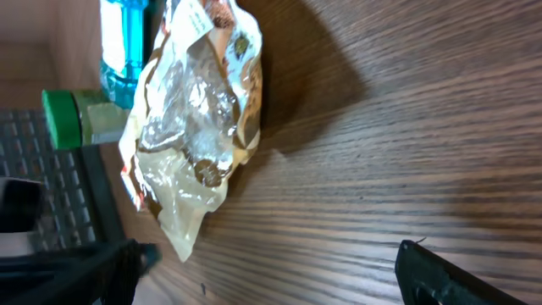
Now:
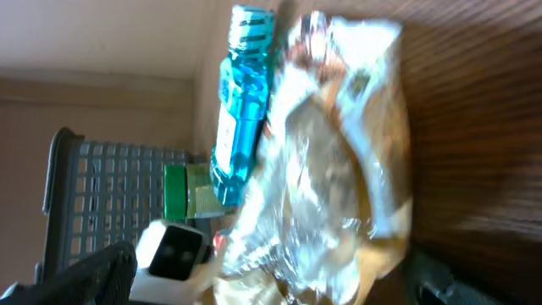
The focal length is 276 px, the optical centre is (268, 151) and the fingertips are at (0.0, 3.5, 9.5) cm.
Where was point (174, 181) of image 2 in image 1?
[62, 102]
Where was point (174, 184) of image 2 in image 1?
[61, 105]
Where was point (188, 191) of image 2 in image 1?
[80, 115]
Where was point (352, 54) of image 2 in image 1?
out of view
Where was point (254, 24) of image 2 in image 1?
out of view
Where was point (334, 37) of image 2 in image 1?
out of view
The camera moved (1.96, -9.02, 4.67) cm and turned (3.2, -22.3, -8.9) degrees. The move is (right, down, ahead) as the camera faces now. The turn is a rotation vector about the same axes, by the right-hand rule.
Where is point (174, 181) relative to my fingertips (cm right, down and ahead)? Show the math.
In image 1: (62, 102)
Lens distortion: small
Without the rotation = (62, 102) rotated by (-3.2, 22.3, 8.9) degrees = (204, 106)
Shift in y = 106 − 181 = -75 px
Pixels from centre = 106 − 151 = -45 px
Depth = (focal length × move down − pixels from centre × move ahead) / shift = (276 × (-9.02) − (-45) × 4.67) / (-75) = (-2489.52 − (-210.15)) / (-75) = -2279.37 / (-75) = 30.4 cm
Right of the camera = (x − centre x) × depth / focal length = (174 − 268) × 30.4 / 276 = -10.4 cm
Down from the camera = (y − centre y) × depth / focal length = (181 − 151) × 30.4 / 276 = 3.3 cm
Offset = (right, down, depth) − fingertips = (-10.4, 3.3, 30.4) − (0.0, 3.5, 9.5) = (-10.4, -0.2, 20.9) cm
Would the fingertips close on that exact spot? no
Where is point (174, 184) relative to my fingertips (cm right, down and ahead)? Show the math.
In image 1: (61, 105)
Lens distortion: small
Without the rotation = (61, 105) rotated by (-3.2, 22.3, 8.9) degrees = (203, 109)
Shift in y = 109 − 184 = -75 px
Pixels from centre = 109 − 151 = -42 px
Depth = (focal length × move down − pixels from centre × move ahead) / shift = (276 × (-9.02) − (-42) × 4.67) / (-75) = (-2489.52 − (-196.14)) / (-75) = -2293.38 / (-75) = 30.6 cm
Right of the camera = (x − centre x) × depth / focal length = (174 − 268) × 30.6 / 276 = -10.4 cm
Down from the camera = (y − centre y) × depth / focal length = (184 − 151) × 30.6 / 276 = 3.7 cm
Offset = (right, down, depth) − fingertips = (-10.4, 3.7, 30.6) − (0.0, 3.5, 9.5) = (-10.4, 0.2, 21.1) cm
Would the fingertips close on that exact spot? no
